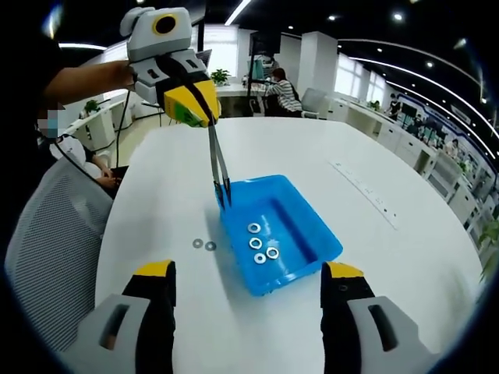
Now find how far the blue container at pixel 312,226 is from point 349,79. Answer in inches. Approx. 228.2 in
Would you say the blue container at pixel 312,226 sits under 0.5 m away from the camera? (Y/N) Y
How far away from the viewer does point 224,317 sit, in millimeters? Approx. 148 mm
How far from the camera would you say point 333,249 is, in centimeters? Approx. 17.9 cm
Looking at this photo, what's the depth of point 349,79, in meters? Approx. 3.626 m
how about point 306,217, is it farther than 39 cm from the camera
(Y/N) N
